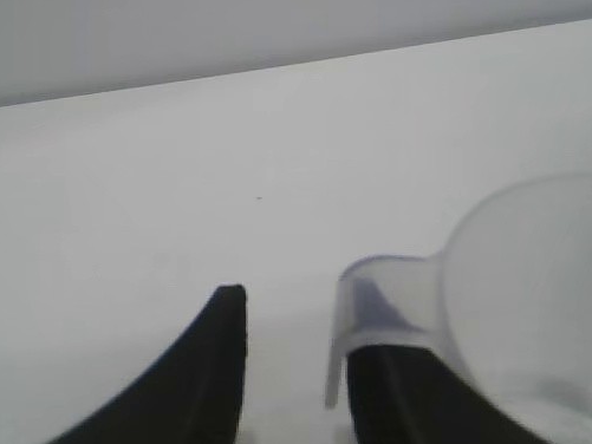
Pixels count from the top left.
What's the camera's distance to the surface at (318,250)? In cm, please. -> 22 centimetres
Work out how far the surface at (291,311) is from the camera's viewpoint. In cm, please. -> 20 centimetres
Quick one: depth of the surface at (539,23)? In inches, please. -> 14 inches
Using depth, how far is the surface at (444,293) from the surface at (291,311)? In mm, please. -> 51 millimetres
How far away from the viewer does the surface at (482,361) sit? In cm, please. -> 18 centimetres
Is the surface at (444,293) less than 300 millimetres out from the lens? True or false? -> true
